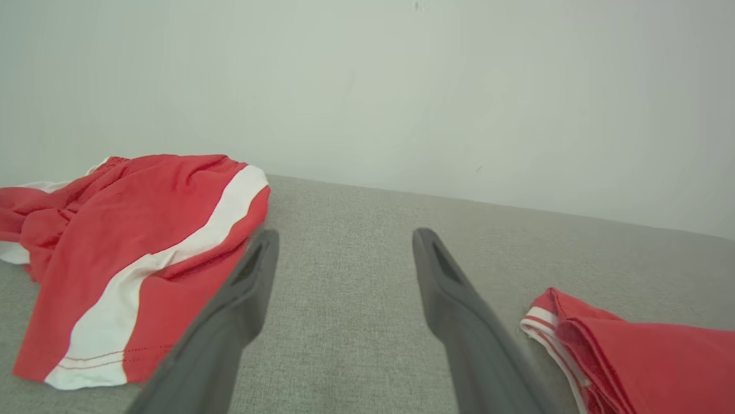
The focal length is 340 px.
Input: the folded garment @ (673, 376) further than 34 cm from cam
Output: no
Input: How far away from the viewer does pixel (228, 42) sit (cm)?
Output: 54.8 cm
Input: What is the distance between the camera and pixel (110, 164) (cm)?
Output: 33.1 cm
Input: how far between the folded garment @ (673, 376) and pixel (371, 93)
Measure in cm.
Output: 53.0 cm
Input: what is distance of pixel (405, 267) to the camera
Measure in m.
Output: 0.299 m
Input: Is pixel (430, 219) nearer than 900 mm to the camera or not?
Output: yes
